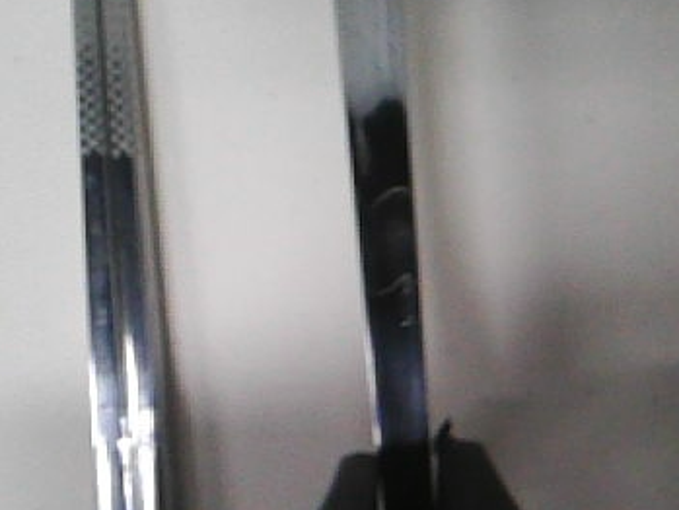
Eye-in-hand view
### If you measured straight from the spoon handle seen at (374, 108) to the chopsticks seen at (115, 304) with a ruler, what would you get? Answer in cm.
5.0 cm

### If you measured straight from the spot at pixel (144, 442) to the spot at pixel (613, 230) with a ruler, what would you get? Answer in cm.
7.3 cm

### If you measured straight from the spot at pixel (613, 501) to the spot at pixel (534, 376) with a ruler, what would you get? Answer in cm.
2.0 cm

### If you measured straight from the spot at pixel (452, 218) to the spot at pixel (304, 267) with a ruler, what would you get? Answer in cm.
2.2 cm

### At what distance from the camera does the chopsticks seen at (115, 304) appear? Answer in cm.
13.9 cm

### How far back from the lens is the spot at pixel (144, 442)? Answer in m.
0.140 m

